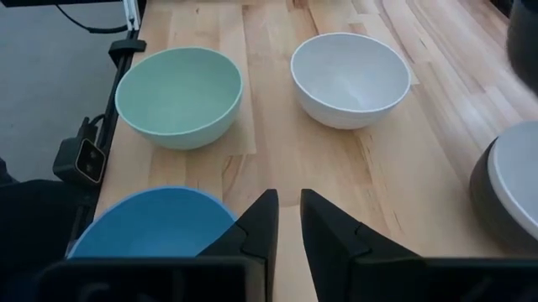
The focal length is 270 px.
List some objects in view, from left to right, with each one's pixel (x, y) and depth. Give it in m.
- blue bowl: [166, 221], 0.271 m
- green bowl: [187, 98], 0.385 m
- white bowl: [343, 80], 0.403 m
- dark gray bowl: [487, 205], 0.265 m
- white bowl: [513, 160], 0.286 m

